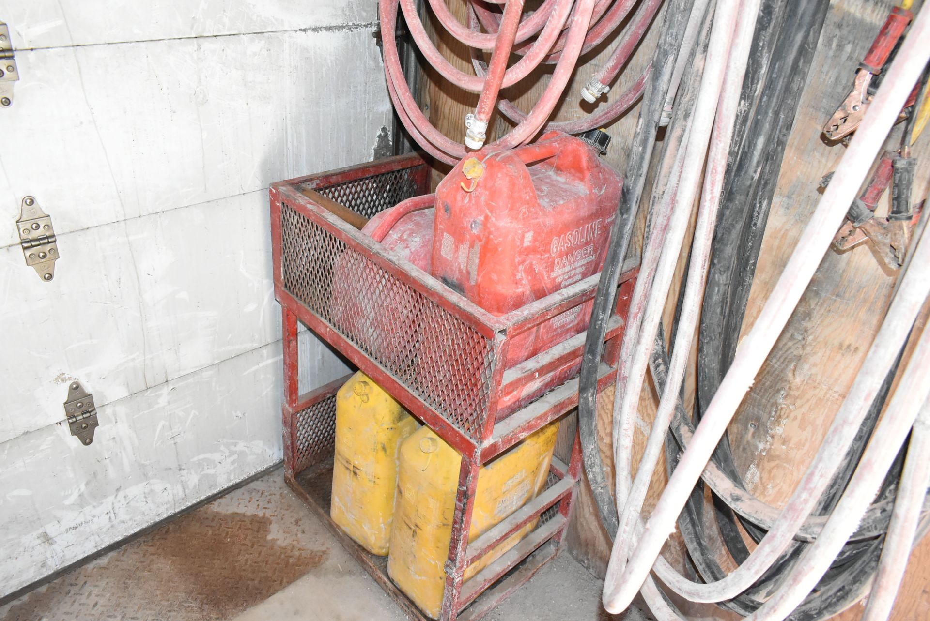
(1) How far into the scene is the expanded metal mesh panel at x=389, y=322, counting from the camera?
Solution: 184.8 cm
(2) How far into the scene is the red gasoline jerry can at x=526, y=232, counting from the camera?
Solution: 164.9 cm
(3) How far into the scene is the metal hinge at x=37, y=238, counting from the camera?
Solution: 178.2 cm
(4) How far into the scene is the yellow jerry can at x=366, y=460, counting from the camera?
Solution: 209.7 cm
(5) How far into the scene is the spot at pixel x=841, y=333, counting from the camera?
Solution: 166.5 cm
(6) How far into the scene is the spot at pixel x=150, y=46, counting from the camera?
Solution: 179.6 cm
